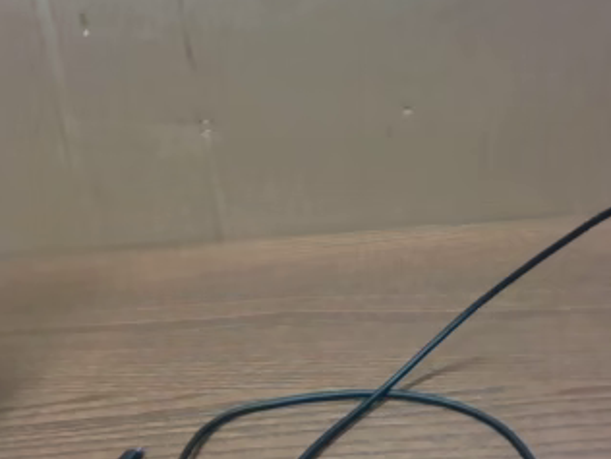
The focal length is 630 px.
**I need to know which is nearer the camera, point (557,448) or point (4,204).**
point (557,448)

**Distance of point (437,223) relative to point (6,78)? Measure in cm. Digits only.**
45.0

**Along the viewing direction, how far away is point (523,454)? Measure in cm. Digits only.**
33.5

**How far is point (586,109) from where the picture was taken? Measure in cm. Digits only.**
57.2

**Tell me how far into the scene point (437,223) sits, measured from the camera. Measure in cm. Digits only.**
62.2

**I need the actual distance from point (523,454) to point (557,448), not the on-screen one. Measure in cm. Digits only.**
1.9

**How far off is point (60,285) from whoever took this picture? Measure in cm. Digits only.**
59.5

